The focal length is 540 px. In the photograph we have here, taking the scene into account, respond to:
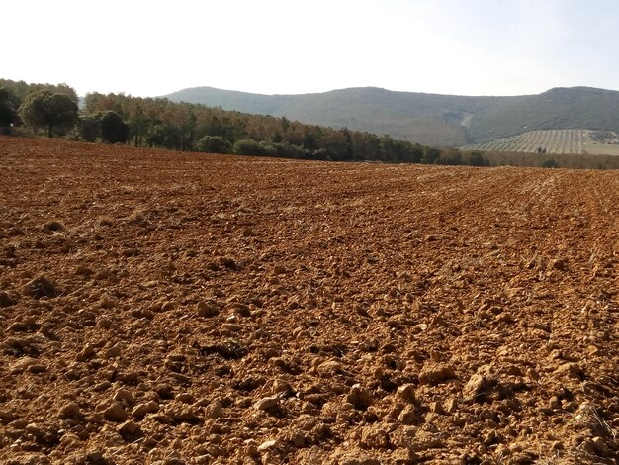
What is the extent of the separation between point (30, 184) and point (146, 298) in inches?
365

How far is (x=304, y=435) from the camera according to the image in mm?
3477

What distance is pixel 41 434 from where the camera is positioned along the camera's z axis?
3.51 meters

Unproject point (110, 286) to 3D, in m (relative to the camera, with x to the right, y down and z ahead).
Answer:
(-2.37, 0.64, 6.40)

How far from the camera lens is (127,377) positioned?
4.26 metres

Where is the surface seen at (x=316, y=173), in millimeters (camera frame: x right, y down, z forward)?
(297, -2355, 21562)

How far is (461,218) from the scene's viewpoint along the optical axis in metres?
11.3

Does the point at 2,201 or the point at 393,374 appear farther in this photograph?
the point at 2,201

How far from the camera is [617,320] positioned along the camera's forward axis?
5117 millimetres

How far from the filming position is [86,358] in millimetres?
4617

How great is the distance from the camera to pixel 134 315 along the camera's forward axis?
5.54 metres

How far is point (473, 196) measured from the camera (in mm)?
14930

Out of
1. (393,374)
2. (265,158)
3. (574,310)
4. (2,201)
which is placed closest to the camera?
(393,374)

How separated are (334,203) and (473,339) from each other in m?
8.65

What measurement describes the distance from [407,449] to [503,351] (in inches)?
64.7

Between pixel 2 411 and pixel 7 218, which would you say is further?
pixel 7 218

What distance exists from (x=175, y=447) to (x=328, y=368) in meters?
1.39

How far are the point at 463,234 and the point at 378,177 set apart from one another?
11346mm

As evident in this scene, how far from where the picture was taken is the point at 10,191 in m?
12.2

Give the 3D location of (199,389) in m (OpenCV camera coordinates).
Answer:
(-0.85, 1.20, 4.13)

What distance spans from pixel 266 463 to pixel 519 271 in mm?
4884

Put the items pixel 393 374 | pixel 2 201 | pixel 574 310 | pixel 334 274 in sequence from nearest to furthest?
pixel 393 374 < pixel 574 310 < pixel 334 274 < pixel 2 201
